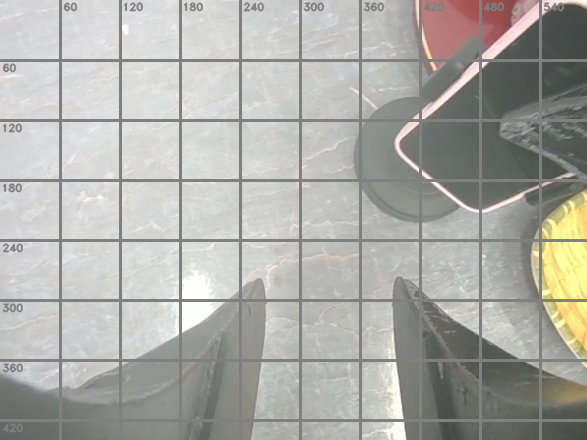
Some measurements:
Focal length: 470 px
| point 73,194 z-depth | 39 centimeters |
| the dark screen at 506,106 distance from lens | 21 centimeters |
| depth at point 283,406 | 38 centimeters |
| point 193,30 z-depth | 42 centimeters |
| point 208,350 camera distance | 9 centimeters |
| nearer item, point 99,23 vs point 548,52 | point 548,52 |
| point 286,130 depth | 41 centimeters |
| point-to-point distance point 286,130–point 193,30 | 12 centimeters |
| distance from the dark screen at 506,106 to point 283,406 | 28 centimeters |
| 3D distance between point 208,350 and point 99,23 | 41 centimeters |
